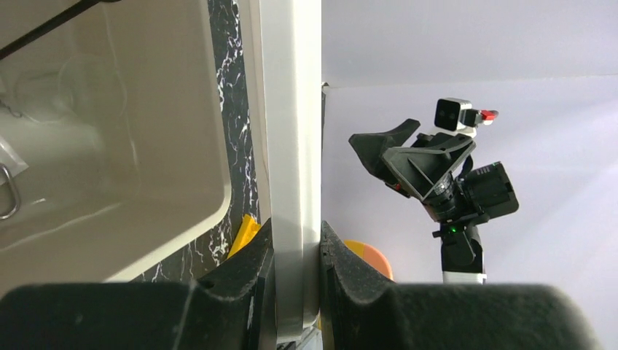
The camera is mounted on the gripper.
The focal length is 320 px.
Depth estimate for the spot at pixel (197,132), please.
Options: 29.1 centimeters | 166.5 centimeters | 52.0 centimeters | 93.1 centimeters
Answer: 29.1 centimeters
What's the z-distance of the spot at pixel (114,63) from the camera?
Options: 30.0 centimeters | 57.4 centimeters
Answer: 30.0 centimeters
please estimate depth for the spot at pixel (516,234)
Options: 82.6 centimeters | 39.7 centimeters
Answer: 82.6 centimeters
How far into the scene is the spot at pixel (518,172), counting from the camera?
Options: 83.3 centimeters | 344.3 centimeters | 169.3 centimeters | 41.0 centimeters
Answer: 83.3 centimeters
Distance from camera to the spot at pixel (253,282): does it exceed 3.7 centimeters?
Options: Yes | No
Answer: Yes
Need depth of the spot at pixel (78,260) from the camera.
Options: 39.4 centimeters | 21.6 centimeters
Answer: 21.6 centimeters
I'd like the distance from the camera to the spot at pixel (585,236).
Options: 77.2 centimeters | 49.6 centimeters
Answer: 77.2 centimeters
